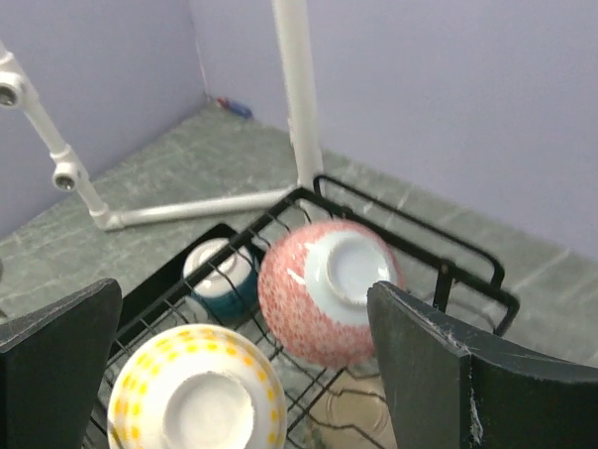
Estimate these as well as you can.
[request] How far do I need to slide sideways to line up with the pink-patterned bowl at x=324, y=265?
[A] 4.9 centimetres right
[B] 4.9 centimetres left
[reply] [A] 4.9 centimetres right
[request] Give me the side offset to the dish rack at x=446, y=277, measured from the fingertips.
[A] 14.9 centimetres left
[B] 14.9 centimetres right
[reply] [B] 14.9 centimetres right
